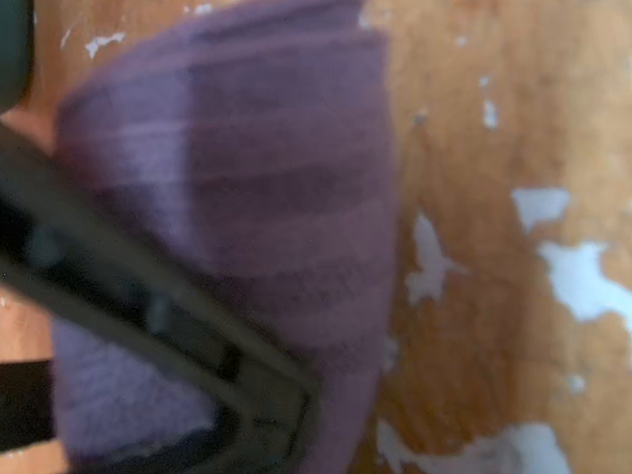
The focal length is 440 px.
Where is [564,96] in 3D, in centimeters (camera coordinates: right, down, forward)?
(3.3, -1.8, 6.8)

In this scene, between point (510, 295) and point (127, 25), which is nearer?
point (510, 295)

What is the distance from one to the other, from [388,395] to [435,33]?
0.061 metres

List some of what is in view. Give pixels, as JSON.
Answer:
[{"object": "purple sock", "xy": [264, 216]}]

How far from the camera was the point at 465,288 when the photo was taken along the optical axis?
0.079 meters

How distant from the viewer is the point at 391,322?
3.43 inches

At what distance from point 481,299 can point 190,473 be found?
0.051m

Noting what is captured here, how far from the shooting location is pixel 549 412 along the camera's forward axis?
7.6 centimetres

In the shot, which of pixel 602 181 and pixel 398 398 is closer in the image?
pixel 602 181

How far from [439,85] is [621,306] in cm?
3.8

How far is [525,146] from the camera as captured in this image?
7.2 centimetres

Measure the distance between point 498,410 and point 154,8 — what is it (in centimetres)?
11.5

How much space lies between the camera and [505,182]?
7.4cm

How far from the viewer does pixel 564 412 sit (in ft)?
0.245

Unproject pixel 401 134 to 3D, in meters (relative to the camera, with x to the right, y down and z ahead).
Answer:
(0.014, -0.017, 0.081)

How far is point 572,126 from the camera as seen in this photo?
69 millimetres

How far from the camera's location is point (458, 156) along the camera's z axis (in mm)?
77
